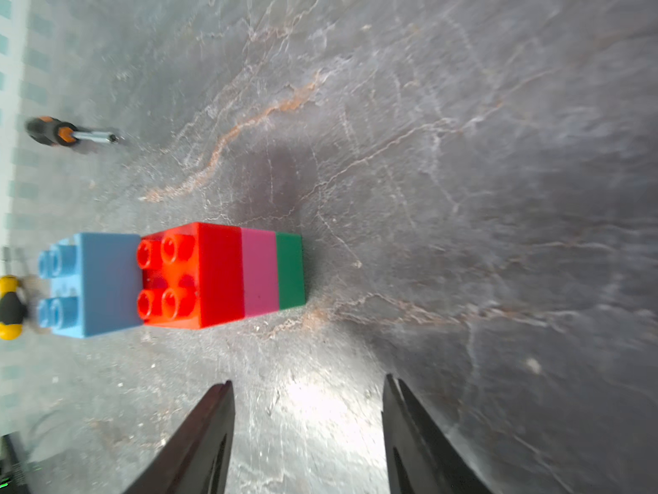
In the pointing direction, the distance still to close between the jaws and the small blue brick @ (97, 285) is 0.016m.
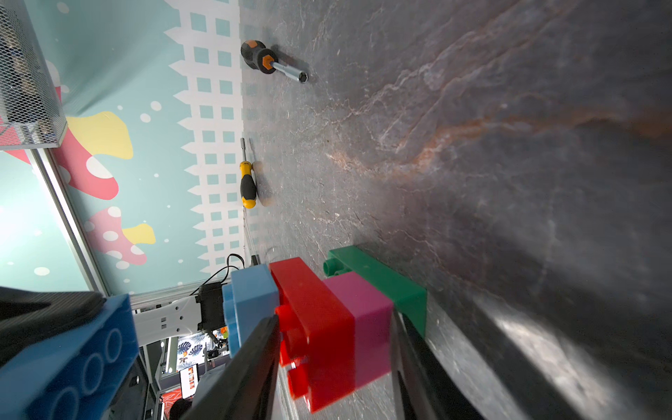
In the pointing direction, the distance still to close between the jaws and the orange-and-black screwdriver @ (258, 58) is 0.257m.
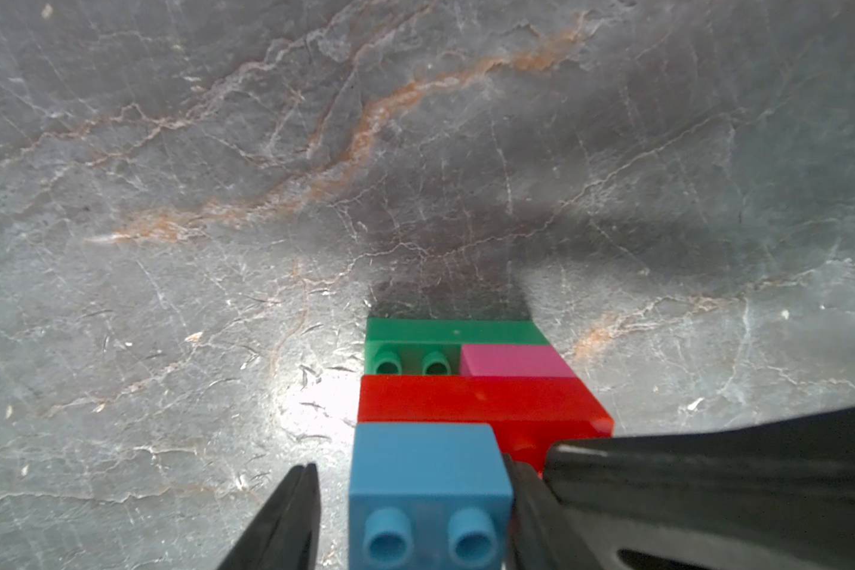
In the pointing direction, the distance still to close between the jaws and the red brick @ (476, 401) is 0.015m.
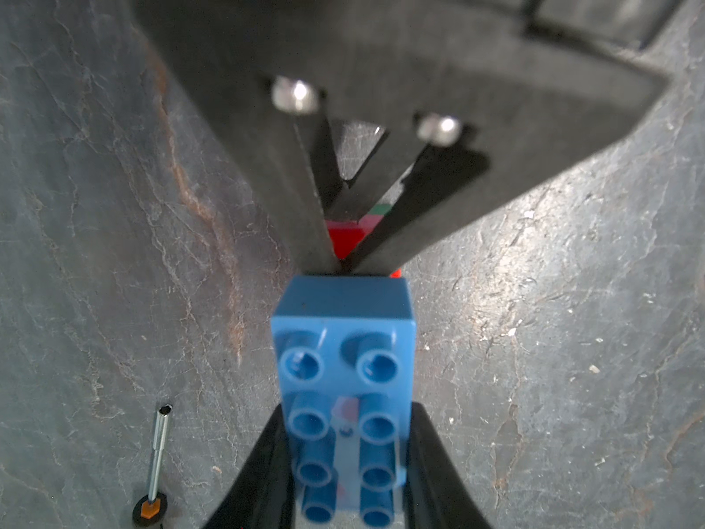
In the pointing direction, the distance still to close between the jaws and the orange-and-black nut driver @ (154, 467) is 0.074m.
